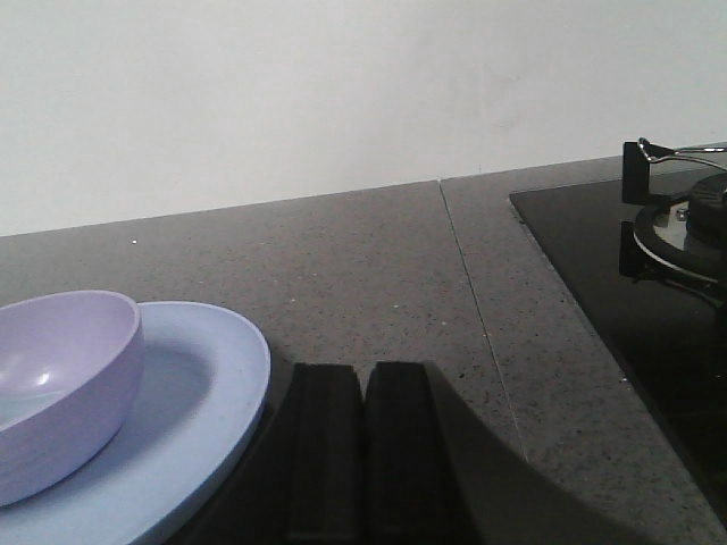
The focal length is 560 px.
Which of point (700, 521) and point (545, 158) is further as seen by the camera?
point (545, 158)

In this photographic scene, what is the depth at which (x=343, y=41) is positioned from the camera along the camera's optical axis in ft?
1.97

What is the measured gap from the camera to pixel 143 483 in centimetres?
25.3

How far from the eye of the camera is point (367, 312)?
1.244 ft

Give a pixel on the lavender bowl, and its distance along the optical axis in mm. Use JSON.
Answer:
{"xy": [57, 380], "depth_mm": 319}

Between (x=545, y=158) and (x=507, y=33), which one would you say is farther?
(x=545, y=158)

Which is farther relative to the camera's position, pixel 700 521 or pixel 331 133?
pixel 331 133

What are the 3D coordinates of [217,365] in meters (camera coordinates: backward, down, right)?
(-0.325, 0.064, -0.084)

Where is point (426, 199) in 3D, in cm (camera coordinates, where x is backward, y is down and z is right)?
(-58.5, -5.8, 6.6)

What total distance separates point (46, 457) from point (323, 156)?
1.547 feet

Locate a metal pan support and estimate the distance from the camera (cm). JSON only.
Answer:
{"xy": [683, 209], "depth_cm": 42.5}

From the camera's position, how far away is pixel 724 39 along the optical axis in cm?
57.9

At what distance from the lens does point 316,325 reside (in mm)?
374

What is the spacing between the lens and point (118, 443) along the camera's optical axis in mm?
280

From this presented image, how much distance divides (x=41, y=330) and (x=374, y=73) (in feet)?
1.39

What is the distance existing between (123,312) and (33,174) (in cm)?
47.0

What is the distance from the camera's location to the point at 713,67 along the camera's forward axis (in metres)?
0.59

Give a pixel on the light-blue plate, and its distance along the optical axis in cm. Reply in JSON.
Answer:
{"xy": [187, 426], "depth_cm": 28.4}

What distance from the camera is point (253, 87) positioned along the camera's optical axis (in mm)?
622

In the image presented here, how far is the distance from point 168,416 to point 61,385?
0.237ft

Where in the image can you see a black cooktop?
[636,295]
